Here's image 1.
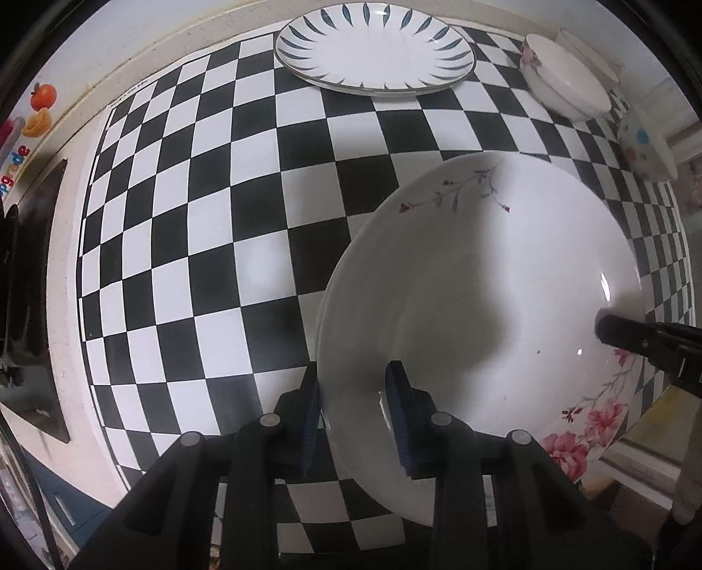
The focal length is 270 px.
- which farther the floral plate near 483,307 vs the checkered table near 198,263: checkered table
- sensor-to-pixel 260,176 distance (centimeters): 19.1
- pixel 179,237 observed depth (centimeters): 18.9
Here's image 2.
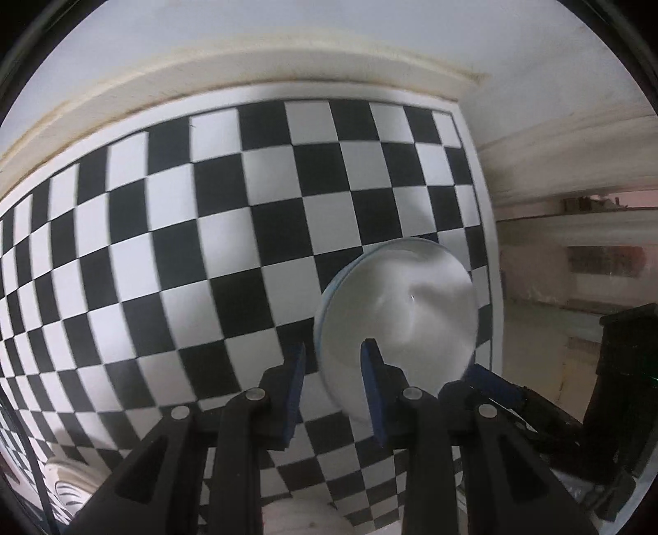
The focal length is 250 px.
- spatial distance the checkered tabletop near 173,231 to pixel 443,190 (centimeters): 28.7
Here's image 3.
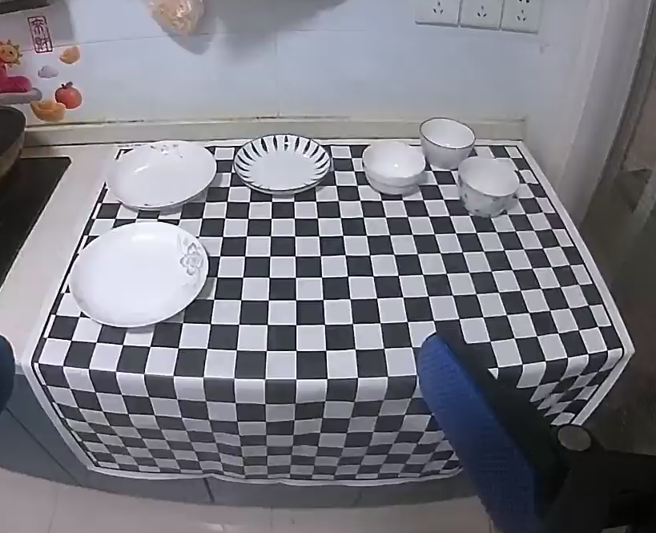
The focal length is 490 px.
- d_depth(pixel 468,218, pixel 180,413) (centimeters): 22.2
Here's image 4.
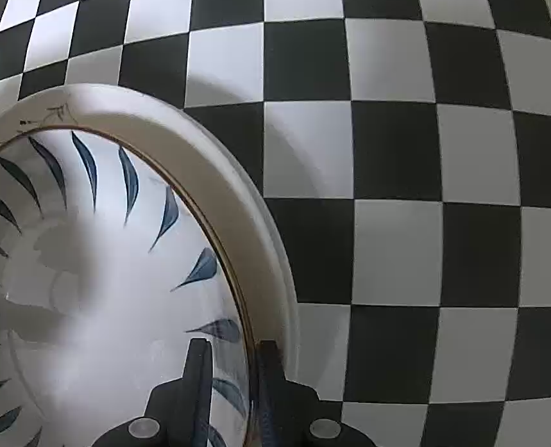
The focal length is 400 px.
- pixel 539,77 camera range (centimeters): 15.9
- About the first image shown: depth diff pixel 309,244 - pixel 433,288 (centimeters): 4.4
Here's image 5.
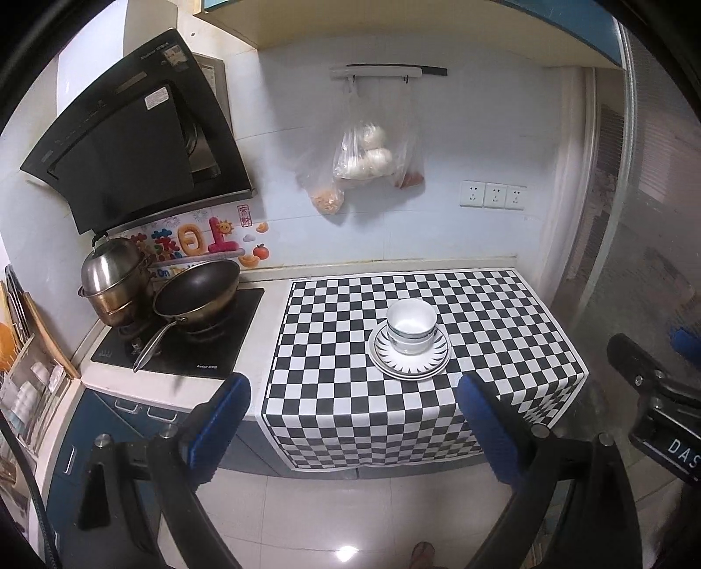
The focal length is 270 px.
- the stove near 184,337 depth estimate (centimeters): 84.0
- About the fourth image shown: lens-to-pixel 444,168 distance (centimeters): 16.5
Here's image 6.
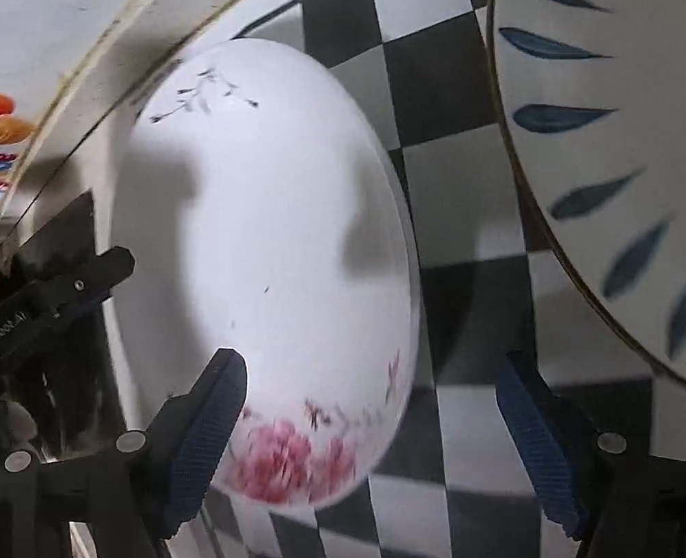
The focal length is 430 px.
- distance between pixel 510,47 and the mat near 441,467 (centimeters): 16.0
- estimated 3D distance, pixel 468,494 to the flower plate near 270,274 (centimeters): 13.8
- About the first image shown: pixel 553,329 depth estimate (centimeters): 14.4
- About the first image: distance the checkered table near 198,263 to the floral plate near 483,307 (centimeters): 20.6
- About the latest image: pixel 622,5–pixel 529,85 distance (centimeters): 5.0
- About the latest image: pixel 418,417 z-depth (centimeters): 17.0
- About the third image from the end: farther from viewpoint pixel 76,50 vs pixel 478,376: pixel 76,50
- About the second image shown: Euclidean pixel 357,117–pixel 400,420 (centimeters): 27.1
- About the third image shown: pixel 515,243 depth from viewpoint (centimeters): 88.6
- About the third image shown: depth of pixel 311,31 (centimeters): 92.0
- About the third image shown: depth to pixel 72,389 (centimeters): 65.7
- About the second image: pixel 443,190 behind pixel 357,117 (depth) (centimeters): 3.5
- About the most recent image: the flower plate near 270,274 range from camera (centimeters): 21.0
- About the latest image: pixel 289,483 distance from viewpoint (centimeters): 18.3
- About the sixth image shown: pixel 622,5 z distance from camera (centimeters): 9.6
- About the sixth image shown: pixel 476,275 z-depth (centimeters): 14.6
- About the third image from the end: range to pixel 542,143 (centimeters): 15.8
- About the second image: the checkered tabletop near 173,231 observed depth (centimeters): 18.5
